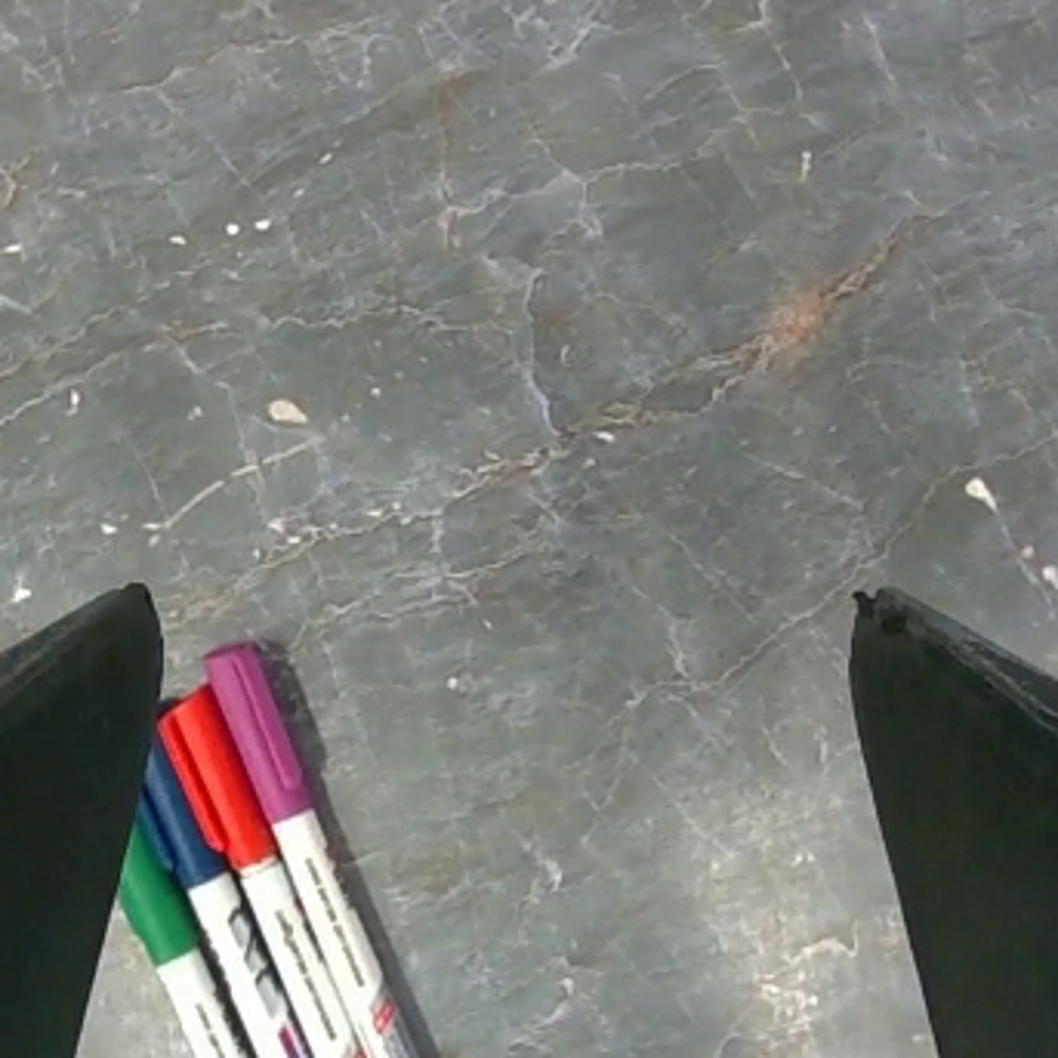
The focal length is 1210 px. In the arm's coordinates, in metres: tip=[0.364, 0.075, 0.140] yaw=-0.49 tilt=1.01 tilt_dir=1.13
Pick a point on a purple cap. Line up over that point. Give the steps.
Purple cap: pixel (239, 673)
Where the gripper would land: (552, 632)
Gap right in the picture ~ -0.070 m
Gap up in the picture ~ -0.009 m
Picture right, in the arm's axes = (cos(yaw), sin(yaw)) = (cos(-0.49), sin(-0.49)) = (0.882, -0.471)
Picture up, in the arm's axes = (-sin(yaw), cos(yaw)) = (0.471, 0.882)
Move = gap right * picture right + gap up * picture up = -0.070 * (0.882, -0.471) + (-0.009) * (0.471, 0.882) = (-0.066, 0.025) m
Target = tip + move = (0.364, 0.075) + (-0.066, 0.025) = (0.298, 0.100) m
Length of the move = sqrt((-0.066)**2 + 0.025**2) = 0.071 m
Lined up to begin with (within 0.02 m)? 0.071 >= 0.02, so no
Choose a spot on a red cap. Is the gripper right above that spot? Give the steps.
Red cap: pixel (195, 738)
Where the gripper would land: (552, 632)
Gap right in the picture ~ -0.080 m
Gap up in the picture ~ -0.024 m
Picture right, in the arm's axes = (cos(yaw), sin(yaw)) = (cos(-0.49), sin(-0.49)) = (0.882, -0.471)
Picture up, in the arm's axes = (-sin(yaw), cos(yaw)) = (0.471, 0.882)
Move = gap right * picture right + gap up * picture up = -0.080 * (0.882, -0.471) + (-0.024) * (0.471, 0.882) = (-0.082, 0.017) m
Target = tip + move = (0.364, 0.075) + (-0.082, 0.017) = (0.282, 0.092) m
Length of the move = sqrt((-0.082)**2 + 0.017**2) = 0.084 m
Lined up (within 0.02 m)? 0.084 >= 0.02, so no
